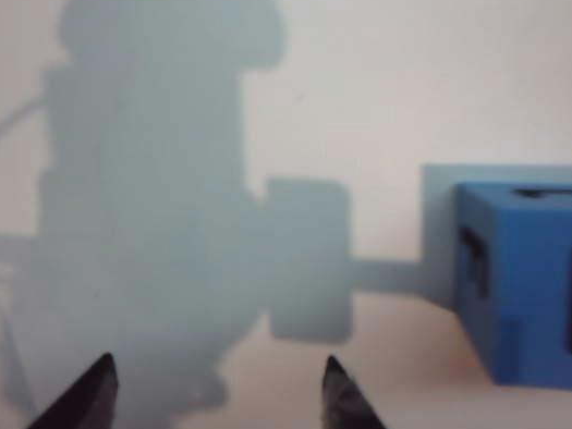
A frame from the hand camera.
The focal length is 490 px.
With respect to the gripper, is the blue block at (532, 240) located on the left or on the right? right
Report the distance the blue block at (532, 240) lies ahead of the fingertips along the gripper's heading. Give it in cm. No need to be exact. 4 centimetres
